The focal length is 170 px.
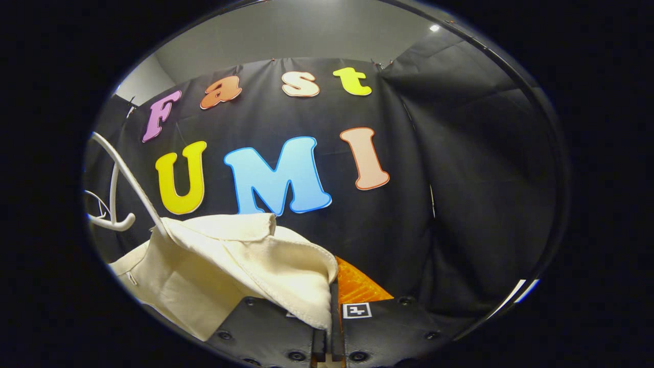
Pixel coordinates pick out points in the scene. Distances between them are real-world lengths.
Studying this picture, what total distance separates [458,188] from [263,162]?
0.796m

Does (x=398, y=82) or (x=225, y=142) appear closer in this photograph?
(x=225, y=142)

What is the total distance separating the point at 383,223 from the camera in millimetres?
634

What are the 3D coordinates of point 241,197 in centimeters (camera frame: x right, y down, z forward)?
(-28.7, 3.6, 49.0)

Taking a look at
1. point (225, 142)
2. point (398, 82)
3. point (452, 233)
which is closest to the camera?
point (225, 142)

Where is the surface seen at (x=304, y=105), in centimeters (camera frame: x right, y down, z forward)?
(-9.7, -39.5, 59.8)

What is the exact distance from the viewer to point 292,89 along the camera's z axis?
0.595 metres

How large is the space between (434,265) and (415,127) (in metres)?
0.873

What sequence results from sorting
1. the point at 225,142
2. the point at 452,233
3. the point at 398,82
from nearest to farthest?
1. the point at 225,142
2. the point at 452,233
3. the point at 398,82

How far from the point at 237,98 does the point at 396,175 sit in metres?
0.809

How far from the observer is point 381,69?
746 millimetres

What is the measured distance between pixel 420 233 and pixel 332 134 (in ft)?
2.232

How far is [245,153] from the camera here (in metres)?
0.511

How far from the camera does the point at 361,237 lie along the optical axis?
600 millimetres

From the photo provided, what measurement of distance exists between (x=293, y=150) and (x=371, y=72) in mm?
791

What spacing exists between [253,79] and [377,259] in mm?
1100

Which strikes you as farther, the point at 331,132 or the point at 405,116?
the point at 405,116

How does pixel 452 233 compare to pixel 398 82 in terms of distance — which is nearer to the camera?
pixel 452 233

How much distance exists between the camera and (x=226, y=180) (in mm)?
486

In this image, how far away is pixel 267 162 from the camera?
531mm

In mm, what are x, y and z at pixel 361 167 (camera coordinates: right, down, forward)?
(135, -92, 626)

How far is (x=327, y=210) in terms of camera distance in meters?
0.568

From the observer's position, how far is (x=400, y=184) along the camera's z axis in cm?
67.7
